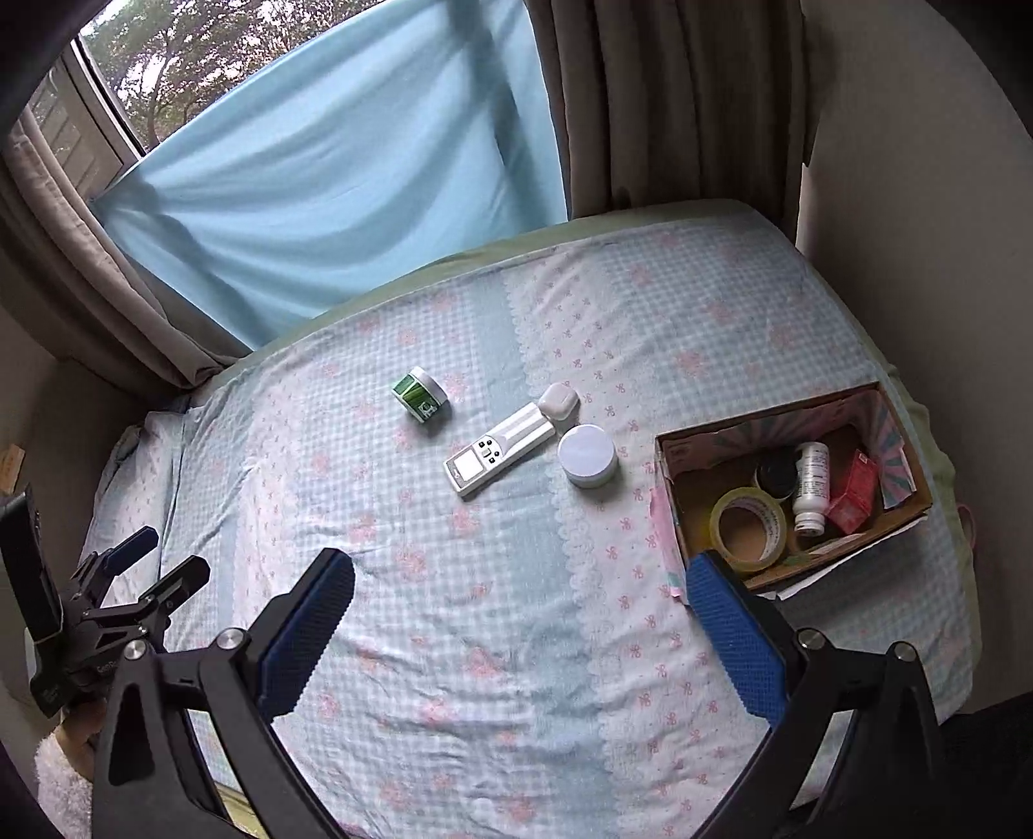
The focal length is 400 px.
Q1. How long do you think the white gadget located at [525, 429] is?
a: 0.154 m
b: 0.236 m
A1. a

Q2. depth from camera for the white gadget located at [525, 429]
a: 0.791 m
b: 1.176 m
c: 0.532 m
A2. c

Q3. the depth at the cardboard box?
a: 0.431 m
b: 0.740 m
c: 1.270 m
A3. a

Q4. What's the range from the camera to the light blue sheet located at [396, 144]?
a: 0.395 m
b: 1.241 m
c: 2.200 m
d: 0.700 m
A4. d

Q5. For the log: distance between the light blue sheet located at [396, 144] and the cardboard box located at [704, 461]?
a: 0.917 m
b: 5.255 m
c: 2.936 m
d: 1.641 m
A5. a

